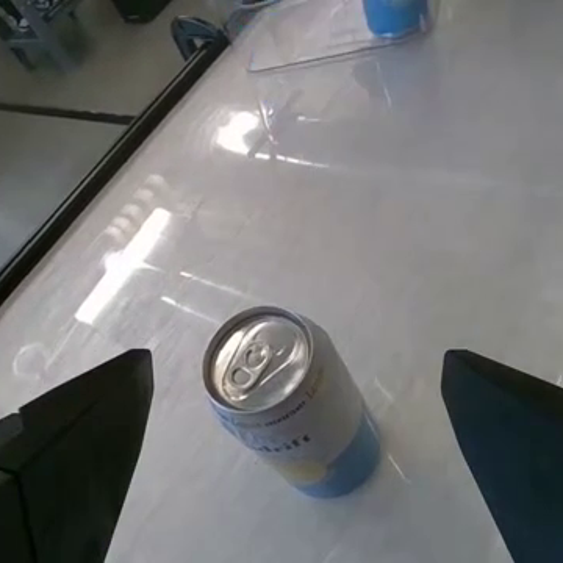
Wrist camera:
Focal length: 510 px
**Any idea how wide the can at <288, 404> is in centimetres?**
6.0 cm

**Range to the can at <288, 404> in centimetres?**
21.3 cm

